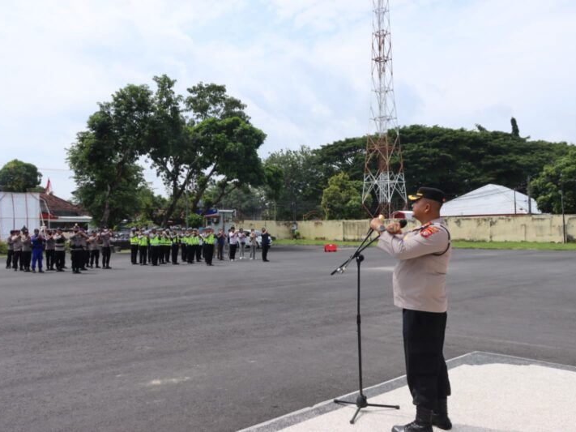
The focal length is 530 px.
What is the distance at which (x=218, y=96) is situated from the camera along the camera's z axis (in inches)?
1901

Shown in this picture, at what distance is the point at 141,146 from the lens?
37.1 meters

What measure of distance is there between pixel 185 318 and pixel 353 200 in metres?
50.8

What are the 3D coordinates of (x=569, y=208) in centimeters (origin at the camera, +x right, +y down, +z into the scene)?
(2466, -64, 4684)

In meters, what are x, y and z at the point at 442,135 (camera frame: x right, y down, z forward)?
(19.50, -10.12, 67.17)

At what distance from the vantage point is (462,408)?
183 inches

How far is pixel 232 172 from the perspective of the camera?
140 feet

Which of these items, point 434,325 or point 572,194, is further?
point 572,194

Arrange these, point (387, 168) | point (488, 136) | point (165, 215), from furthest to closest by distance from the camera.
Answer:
point (488, 136) → point (387, 168) → point (165, 215)

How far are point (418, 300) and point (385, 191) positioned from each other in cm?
5345

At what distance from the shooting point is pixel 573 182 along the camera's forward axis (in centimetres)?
4665

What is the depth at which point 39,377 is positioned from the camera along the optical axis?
5.84 meters

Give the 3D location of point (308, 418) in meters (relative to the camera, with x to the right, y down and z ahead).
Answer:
(0.17, 1.70, 4.45)

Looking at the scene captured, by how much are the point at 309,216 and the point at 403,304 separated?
69.5 meters

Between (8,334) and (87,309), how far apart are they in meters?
2.48

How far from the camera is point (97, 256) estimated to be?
2362 cm

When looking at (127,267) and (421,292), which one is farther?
(127,267)

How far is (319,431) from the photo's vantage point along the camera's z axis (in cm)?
414

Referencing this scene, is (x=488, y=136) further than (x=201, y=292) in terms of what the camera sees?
Yes

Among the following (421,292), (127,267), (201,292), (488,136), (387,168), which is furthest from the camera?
(488,136)

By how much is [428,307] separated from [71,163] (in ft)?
154

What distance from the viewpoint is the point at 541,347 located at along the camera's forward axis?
731 centimetres

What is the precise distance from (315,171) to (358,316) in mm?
68722
